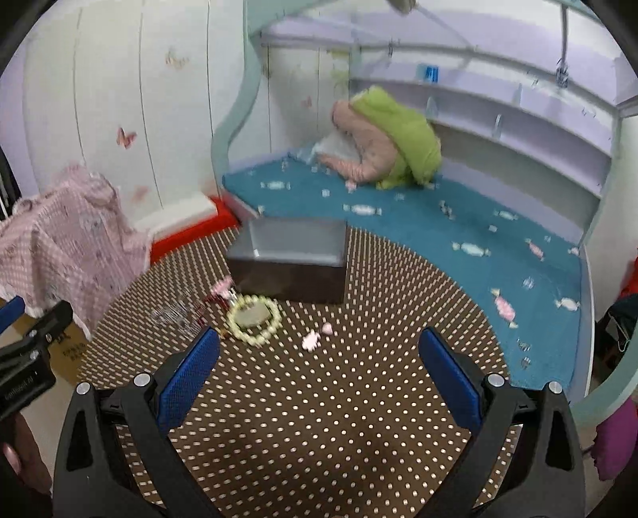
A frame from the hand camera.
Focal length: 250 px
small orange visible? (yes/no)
No.

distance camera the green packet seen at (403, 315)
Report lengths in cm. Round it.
Not found.

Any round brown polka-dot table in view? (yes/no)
Yes.

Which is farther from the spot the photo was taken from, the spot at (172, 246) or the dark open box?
The spot at (172, 246).

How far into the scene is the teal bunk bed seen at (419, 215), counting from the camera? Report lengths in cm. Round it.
Approximately 104 cm.

